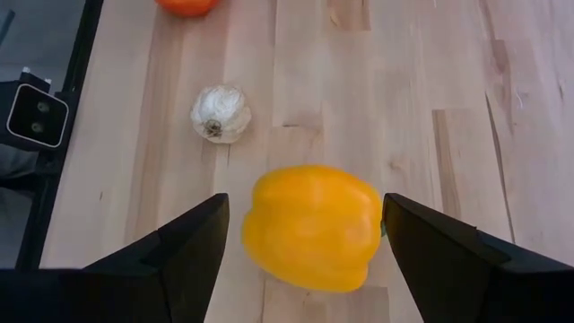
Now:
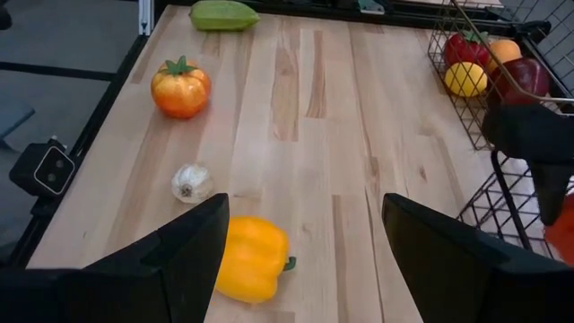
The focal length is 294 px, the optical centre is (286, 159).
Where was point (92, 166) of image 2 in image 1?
[93, 102]
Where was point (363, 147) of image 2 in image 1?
[479, 26]
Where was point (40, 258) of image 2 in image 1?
[59, 227]
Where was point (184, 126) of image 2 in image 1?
[200, 28]
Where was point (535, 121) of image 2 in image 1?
out of view
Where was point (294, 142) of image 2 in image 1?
[364, 31]
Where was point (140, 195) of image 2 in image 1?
[158, 136]
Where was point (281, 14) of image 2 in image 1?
out of view
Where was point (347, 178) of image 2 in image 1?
[454, 80]
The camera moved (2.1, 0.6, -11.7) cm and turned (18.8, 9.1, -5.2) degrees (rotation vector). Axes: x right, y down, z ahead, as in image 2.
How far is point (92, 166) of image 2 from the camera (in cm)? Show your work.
Same point in image 1: (93, 102)
Lens distortion: small
Corrected for the turn = (93, 102) rotated by (-18.8, -9.1, 5.2) degrees = (25, 177)
Shift in x = 25 - 92 = -67 px
Pixels from centre = 25 - 286 = -261 px
Depth = (focal length * move right - pixels from centre * move ahead) / shift = (294 * 2.1 - (-261) * (-11.7)) / (-67) = (617.4 - 3053.7) / (-67) = -2436.3 / (-67) = 36.4 cm
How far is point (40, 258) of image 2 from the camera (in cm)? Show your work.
Same point in image 1: (59, 227)
Lens distortion: small
Corrected for the turn = (59, 227) rotated by (-18.8, -9.1, 5.2) degrees = (-84, 333)
Shift in x = -84 - 40 = -124 px
Pixels from centre = -84 - 286 = -370 px
Depth = (focal length * move right - pixels from centre * move ahead) / shift = (294 * 2.1 - (-370) * (-11.7)) / (-124) = (617.4 - 4329) / (-124) = -3711.6 / (-124) = 29.9 cm
